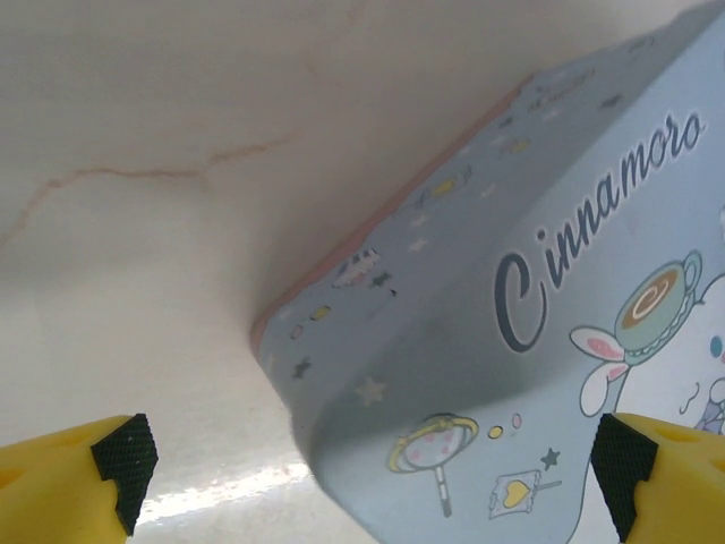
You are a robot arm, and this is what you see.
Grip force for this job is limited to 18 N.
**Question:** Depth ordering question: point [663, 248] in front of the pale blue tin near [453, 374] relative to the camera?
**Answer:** No

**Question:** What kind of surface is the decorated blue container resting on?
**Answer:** A whitish, marble-like surface

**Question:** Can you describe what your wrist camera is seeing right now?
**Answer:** A pale blue box or tin with rounded corners and cartoon decorations lies on a whitish, marble-like surface with brown veins. Its face shows curly dark lettering, a teacup and a white long-eared character that is partly cut off at the right. My two yellow gripper fingers with dark pads are visible at the lower left and lower right.

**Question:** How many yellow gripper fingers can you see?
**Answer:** Two

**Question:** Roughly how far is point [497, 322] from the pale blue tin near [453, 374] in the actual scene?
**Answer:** Roughly 1.4 cm in a straight line.

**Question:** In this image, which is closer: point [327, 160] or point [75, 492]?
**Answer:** The nearer one is point [75, 492].

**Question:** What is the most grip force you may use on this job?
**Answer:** I may use at most 18 N of grip force.

